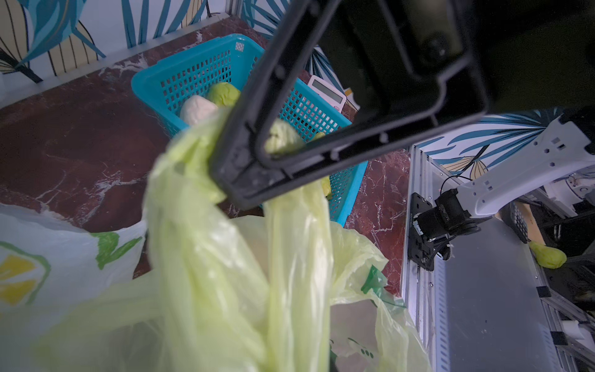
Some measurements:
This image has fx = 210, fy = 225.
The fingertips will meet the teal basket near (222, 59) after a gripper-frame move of 14.6 cm left, 10.8 cm up and 40.3 cm forward.
